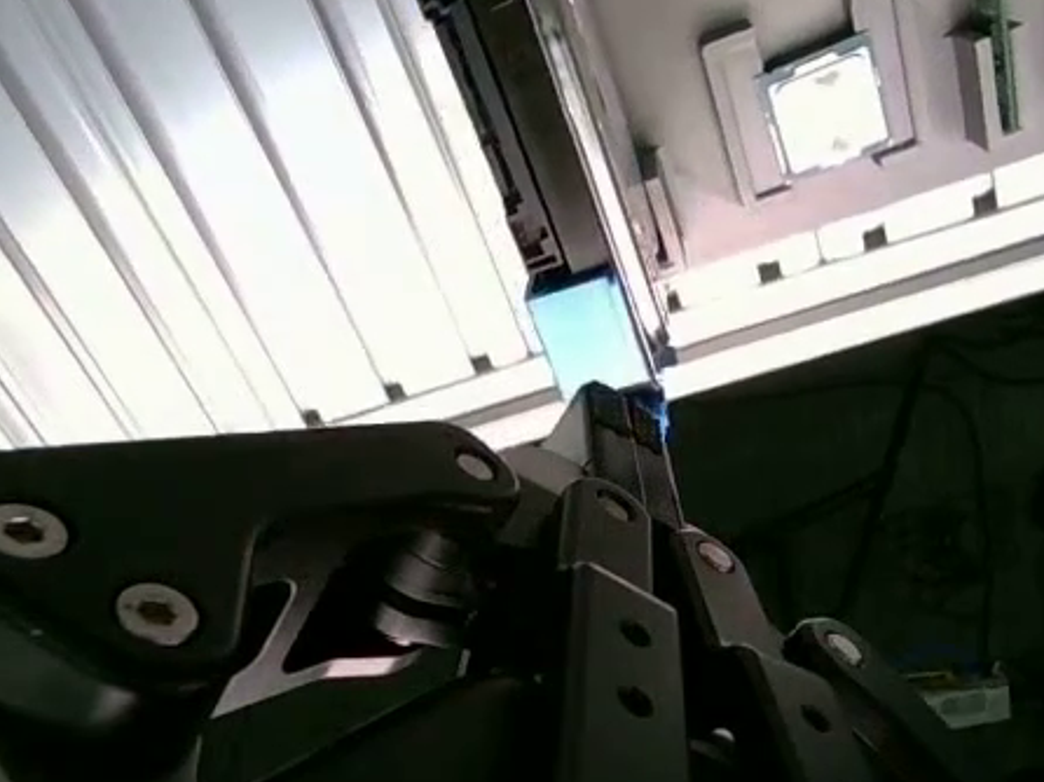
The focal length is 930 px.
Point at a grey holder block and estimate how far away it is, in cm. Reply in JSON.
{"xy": [731, 55], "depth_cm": 29.7}
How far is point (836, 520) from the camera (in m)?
1.39
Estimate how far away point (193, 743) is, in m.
0.07
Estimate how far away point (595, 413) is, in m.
0.16
